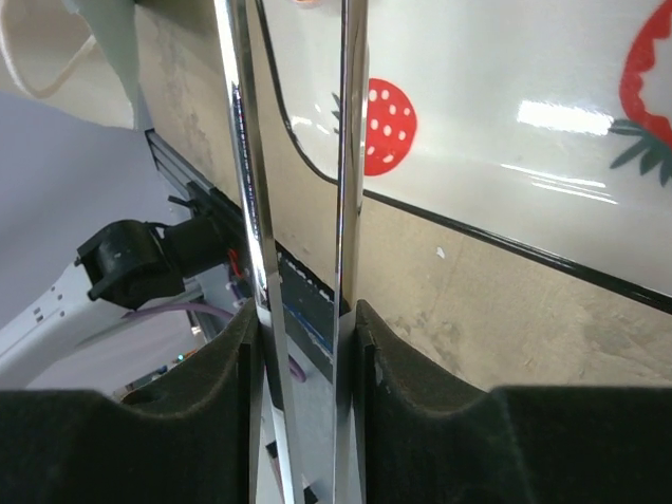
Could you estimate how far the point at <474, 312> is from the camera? 0.222 m.
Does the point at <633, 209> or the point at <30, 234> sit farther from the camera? The point at <30, 234>.
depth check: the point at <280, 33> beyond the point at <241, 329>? Yes.
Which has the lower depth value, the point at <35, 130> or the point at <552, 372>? The point at <552, 372>.
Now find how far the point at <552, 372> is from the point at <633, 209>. 0.087 m.
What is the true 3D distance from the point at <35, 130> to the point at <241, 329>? 0.669 m.
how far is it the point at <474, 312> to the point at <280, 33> 0.178 m.
